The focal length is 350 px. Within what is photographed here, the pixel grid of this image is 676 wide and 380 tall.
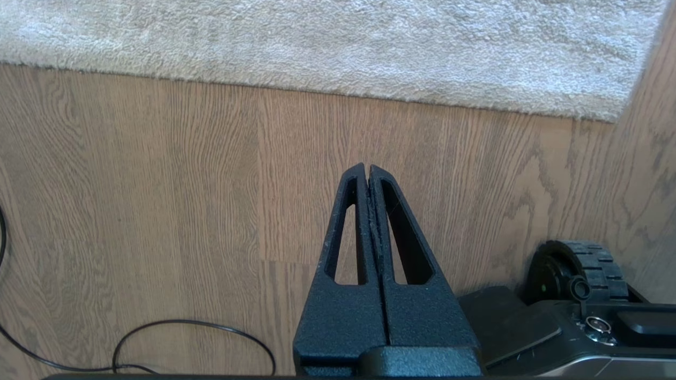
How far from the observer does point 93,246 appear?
22.91 inches

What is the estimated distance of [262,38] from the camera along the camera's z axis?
43.6 cm

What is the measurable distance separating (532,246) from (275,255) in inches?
16.35

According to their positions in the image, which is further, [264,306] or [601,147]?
[264,306]

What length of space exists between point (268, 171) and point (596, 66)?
1.491ft

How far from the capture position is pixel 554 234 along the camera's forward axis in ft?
1.784

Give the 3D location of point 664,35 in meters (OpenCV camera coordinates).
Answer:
(0.405, -0.192, 0.433)

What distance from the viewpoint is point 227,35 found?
43.5 cm

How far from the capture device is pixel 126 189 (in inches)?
21.07

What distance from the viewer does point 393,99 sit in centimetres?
46.3

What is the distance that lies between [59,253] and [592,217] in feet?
2.883

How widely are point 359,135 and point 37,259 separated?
60.1 centimetres

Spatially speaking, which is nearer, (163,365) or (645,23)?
(645,23)

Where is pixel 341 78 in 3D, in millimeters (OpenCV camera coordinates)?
(5, -144, 451)

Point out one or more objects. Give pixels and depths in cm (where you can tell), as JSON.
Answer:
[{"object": "black cable", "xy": [186, 321]}, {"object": "rug", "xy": [337, 46], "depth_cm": 43.7}]

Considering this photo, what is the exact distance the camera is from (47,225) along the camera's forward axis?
571 mm

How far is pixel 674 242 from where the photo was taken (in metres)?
0.543

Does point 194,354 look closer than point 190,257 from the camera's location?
No
